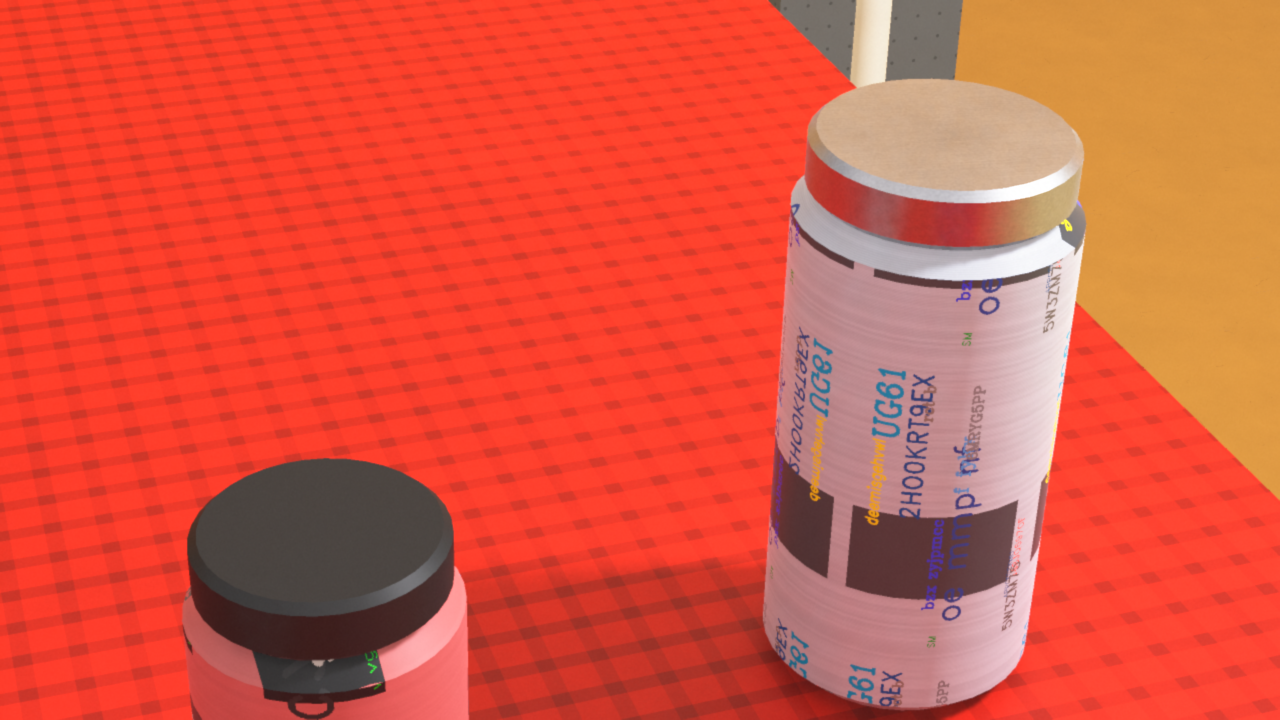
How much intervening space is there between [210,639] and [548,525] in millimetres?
184

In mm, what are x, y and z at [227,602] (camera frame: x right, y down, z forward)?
(-84, 49, 450)

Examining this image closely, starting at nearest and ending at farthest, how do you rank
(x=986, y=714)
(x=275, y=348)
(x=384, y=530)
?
(x=384, y=530), (x=986, y=714), (x=275, y=348)

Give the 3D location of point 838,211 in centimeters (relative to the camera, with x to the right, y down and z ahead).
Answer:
(4.5, -3.4, 50.5)

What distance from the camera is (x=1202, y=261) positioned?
2053mm

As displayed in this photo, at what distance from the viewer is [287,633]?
448mm

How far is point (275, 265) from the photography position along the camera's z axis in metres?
0.761

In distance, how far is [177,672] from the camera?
1.886ft

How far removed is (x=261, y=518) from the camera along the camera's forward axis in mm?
470

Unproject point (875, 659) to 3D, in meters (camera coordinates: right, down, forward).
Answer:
(0.059, 0.075, 0.554)

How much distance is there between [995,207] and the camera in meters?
0.491

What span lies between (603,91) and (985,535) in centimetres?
39.6

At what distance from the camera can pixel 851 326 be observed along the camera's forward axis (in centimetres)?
51.1

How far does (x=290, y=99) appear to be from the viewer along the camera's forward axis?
2.875 ft

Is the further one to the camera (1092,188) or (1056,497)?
(1092,188)

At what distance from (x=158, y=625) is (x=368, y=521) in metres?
0.145

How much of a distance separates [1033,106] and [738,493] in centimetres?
17.0

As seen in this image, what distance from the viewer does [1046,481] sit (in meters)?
0.550

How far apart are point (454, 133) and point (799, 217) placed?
1.168 ft

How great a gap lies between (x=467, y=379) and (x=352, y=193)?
0.136 meters

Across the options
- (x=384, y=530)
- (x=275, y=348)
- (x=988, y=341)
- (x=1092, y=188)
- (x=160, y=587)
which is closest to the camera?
(x=384, y=530)

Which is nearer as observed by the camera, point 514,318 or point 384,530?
point 384,530

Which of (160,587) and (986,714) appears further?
(160,587)
